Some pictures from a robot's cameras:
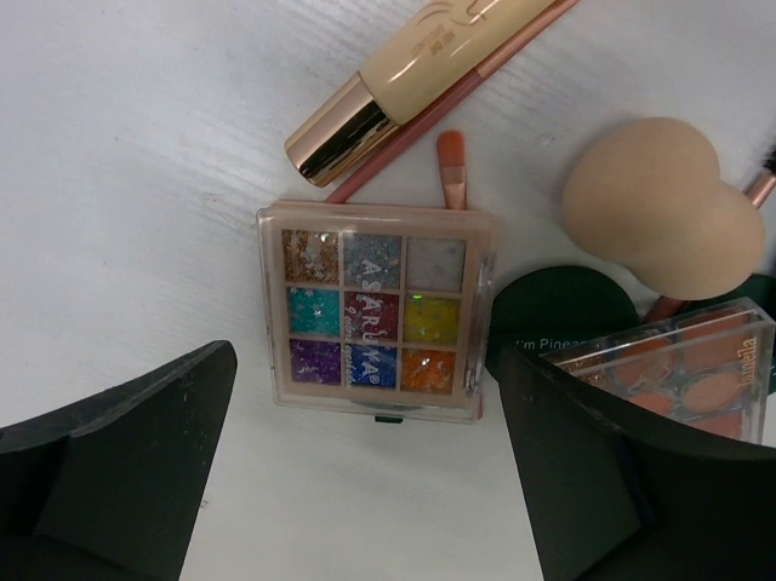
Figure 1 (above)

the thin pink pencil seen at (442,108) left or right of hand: Right
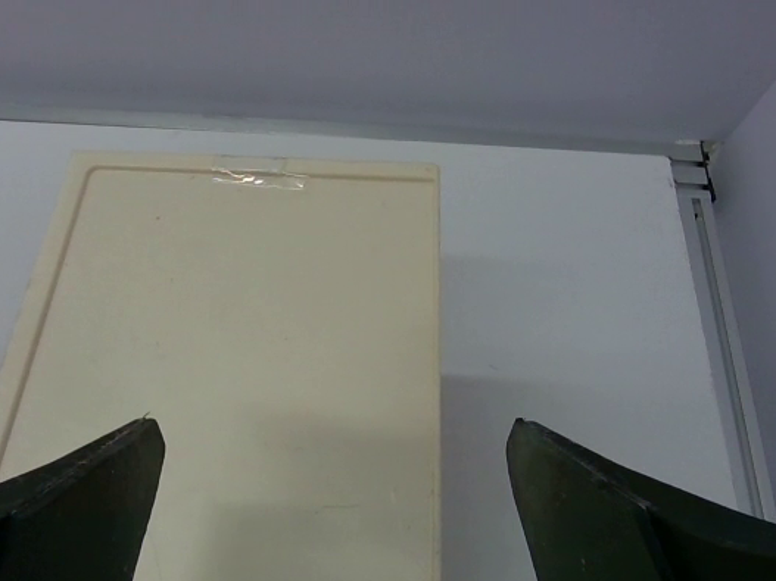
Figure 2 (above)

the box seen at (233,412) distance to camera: 21.6 centimeters
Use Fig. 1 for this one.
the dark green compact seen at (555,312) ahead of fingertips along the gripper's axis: 1.2 centimeters
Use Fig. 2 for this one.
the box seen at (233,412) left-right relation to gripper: Left
